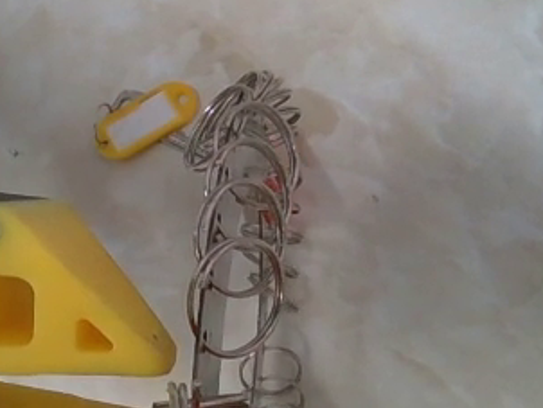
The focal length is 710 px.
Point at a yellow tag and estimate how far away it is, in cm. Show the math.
Position in the image: (164, 110)
Endpoints: (99, 147), (195, 91)
Span in the image = √((195 − 99)² + (147 − 91)²) = 111 px
Actual span ≈ 4.9 cm
Distance from the camera = focal length × actual span / span in the image = 710 × 4.9 / 111 = 31.3 cm
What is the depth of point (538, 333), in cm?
24.6
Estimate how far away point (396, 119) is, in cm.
28.2
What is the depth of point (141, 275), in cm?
29.3
